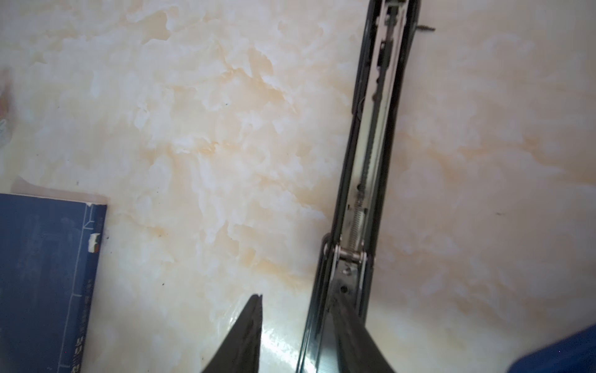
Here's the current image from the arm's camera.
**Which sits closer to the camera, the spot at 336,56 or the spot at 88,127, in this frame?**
The spot at 336,56.

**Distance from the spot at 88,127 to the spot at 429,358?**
About 31.2 centimeters.

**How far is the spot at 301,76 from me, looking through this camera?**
About 15.1 centimeters.

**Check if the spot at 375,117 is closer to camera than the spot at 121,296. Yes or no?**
Yes.

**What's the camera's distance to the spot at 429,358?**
About 11.6 centimeters.

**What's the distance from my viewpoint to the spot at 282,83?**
About 15.3 centimeters.

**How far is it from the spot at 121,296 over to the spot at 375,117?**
About 22.3 centimeters.

